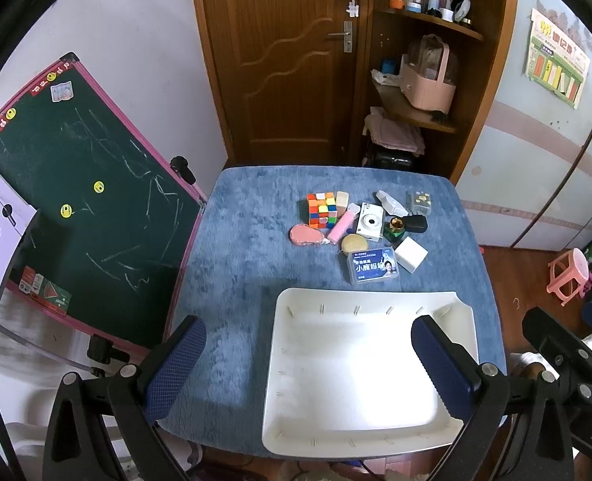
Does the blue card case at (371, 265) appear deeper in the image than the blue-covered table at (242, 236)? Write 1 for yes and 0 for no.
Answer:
0
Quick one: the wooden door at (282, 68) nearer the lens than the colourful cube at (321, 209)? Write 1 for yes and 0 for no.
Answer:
0
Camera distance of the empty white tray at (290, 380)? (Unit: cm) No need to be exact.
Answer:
Looks like 34 centimetres.
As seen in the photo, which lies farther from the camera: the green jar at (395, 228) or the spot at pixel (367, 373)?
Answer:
The green jar at (395, 228) is further.
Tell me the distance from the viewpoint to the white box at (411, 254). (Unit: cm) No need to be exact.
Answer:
The depth is 43 centimetres.
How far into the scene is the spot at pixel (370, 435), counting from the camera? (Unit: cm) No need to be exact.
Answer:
Maybe 28 centimetres.
